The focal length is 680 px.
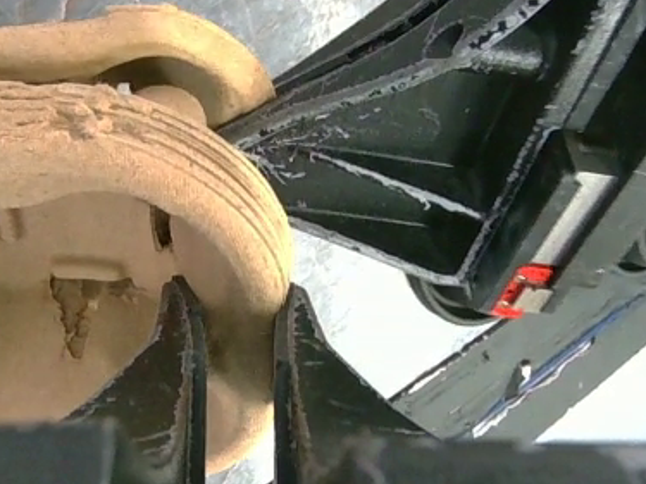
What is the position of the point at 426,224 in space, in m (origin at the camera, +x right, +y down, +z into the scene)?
(0.026, -0.005, 0.179)

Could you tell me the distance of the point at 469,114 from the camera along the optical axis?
6.25 inches

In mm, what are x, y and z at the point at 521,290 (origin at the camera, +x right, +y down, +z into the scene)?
(46, 11, 163)

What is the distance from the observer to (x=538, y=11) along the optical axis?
137 millimetres

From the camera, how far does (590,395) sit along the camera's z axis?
0.571 meters

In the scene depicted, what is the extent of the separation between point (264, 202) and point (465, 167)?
68 millimetres

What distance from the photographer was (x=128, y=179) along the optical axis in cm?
10.4

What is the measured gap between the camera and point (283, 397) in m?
0.087

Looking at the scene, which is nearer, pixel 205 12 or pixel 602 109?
pixel 602 109

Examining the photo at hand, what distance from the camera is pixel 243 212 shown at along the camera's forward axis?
0.113 meters

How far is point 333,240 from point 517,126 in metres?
0.053

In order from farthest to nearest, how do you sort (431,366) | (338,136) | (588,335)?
(588,335), (431,366), (338,136)

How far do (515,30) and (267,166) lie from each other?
6.5 centimetres

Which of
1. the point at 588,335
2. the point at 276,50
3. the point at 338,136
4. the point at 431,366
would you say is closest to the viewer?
the point at 338,136

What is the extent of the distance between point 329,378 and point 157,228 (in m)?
0.059

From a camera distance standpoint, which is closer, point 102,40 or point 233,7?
point 102,40

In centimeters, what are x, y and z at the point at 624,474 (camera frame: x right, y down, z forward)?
(1.4, 1.1, 3.4)

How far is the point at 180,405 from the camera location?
3.29 inches

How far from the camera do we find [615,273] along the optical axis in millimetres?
550

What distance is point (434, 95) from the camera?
15.5 centimetres

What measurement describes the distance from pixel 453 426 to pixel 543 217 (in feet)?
1.177

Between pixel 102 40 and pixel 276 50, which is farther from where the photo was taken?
pixel 276 50

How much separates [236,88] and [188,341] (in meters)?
0.069
